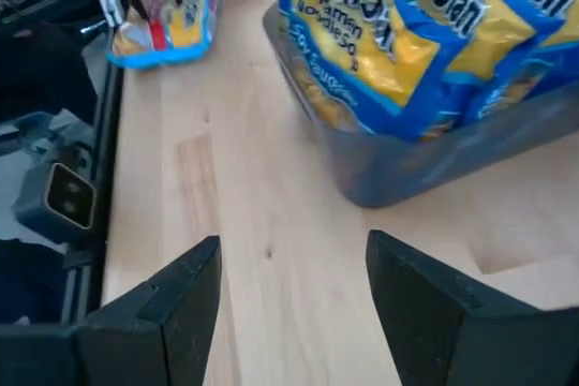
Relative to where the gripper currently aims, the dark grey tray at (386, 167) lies 6 centimeters to the right and 0 centimeters up.
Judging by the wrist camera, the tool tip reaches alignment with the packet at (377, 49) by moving up.
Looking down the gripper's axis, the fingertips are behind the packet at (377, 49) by 8 centimeters.
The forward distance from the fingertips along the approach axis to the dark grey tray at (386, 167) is 8 centimeters.
